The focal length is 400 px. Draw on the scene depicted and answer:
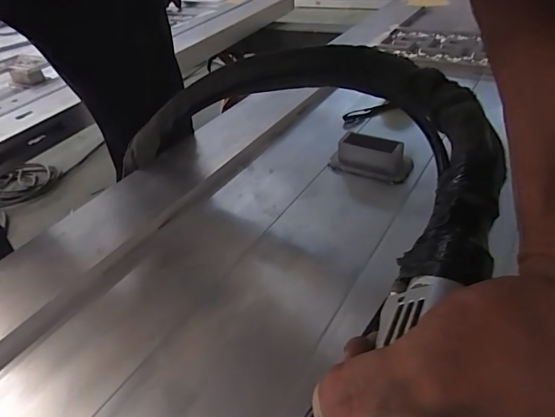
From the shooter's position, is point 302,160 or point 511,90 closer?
point 511,90

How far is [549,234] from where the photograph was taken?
163mm

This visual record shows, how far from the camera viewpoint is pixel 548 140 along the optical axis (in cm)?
18.4

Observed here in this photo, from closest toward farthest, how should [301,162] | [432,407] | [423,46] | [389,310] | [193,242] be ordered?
1. [432,407]
2. [389,310]
3. [193,242]
4. [301,162]
5. [423,46]

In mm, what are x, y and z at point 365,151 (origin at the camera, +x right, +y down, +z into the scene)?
(109, -70, 494)

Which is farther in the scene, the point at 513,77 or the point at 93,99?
the point at 93,99

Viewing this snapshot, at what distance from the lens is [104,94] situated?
0.574m

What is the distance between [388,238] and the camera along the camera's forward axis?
401 mm

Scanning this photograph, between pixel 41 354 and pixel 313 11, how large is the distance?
257.5 cm

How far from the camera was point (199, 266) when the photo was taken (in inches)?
16.34

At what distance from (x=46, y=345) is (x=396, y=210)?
1.194ft

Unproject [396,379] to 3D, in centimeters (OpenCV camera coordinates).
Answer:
(3.9, 5.6, 13.2)

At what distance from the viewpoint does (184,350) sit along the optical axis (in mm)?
334

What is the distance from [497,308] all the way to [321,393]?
71 millimetres

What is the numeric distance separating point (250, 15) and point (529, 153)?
3.584 ft

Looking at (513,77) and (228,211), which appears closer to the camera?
(513,77)

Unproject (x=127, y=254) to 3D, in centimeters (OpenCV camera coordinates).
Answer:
(-15.8, 4.9, 42.2)

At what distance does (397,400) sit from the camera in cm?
13.0

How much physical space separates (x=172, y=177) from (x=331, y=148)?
0.212m

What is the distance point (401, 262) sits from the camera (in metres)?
0.223

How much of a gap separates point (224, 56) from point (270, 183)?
78.2 centimetres

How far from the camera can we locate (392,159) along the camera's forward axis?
18.73 inches

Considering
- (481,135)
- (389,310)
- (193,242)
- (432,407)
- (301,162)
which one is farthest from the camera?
(301,162)
